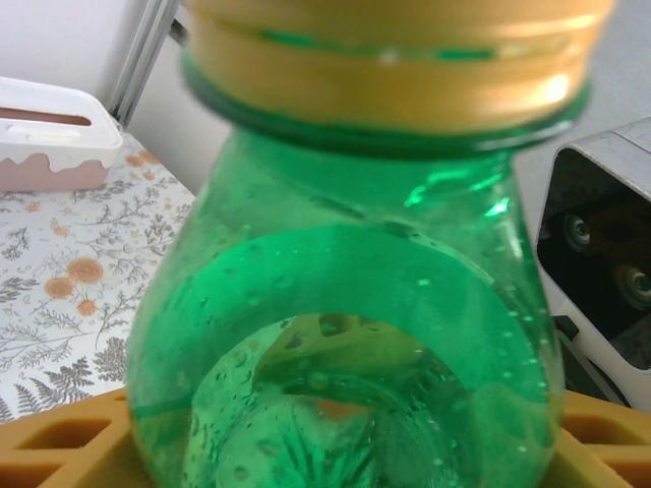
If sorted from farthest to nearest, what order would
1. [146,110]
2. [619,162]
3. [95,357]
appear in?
[146,110] > [95,357] > [619,162]

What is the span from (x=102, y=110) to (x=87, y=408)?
24.64 inches

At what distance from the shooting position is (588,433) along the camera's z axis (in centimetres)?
7.1

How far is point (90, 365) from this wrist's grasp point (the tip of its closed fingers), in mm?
435

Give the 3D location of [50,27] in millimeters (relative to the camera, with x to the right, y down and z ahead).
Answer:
(-414, -331, 607)

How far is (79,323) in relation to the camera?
0.454 meters

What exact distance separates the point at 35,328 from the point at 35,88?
32.7 centimetres

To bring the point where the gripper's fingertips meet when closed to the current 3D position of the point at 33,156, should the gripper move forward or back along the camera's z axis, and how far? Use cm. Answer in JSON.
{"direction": "forward", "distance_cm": 38.9}

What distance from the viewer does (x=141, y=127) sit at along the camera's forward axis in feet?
2.809

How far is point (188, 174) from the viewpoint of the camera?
858 millimetres

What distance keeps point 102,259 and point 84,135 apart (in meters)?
0.169

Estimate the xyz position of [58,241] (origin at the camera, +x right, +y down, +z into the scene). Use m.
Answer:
(-0.334, -0.003, 0.505)

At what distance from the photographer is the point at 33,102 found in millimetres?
515

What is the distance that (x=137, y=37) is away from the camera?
0.699 m

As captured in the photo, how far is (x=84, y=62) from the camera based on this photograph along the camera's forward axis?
70.1cm

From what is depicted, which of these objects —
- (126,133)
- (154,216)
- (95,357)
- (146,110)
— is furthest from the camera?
(146,110)

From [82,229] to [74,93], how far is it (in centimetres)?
20.3

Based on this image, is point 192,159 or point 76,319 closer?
point 76,319

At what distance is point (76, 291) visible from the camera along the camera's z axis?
47.7 cm

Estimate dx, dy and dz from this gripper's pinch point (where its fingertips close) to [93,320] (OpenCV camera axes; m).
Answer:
(-0.269, 0.055, 0.372)

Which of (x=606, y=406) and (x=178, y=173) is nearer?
(x=606, y=406)

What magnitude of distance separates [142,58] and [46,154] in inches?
12.36

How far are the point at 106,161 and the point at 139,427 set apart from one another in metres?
0.580

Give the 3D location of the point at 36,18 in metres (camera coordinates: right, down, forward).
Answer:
(-0.416, -0.329, 0.579)

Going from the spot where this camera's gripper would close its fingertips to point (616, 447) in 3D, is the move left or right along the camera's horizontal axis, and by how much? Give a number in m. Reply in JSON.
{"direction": "right", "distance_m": 0.042}

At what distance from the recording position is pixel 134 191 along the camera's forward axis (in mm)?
641

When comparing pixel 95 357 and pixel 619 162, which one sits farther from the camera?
pixel 95 357
